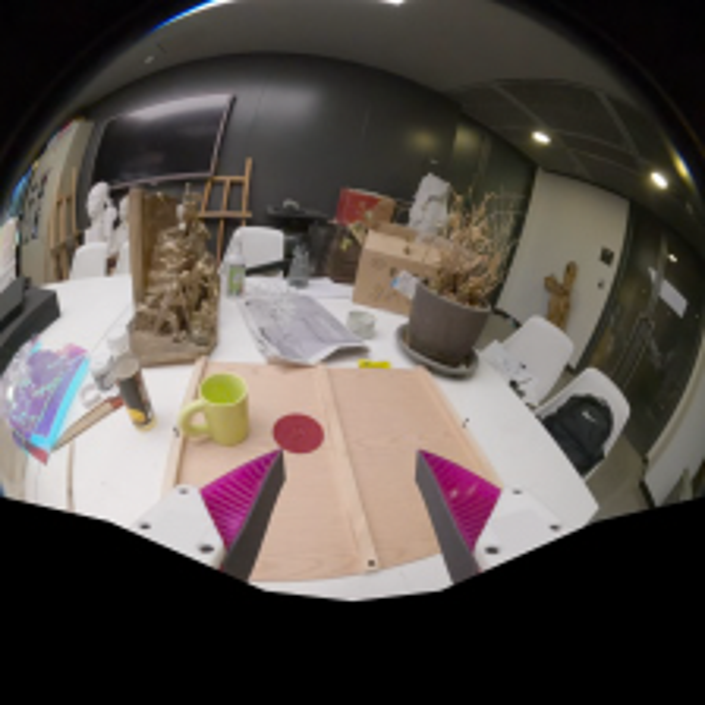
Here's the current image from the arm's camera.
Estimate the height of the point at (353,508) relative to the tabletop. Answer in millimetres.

15 mm

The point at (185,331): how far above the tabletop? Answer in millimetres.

50 mm

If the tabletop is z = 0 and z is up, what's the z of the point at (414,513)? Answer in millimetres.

0 mm

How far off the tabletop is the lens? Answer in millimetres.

380 mm

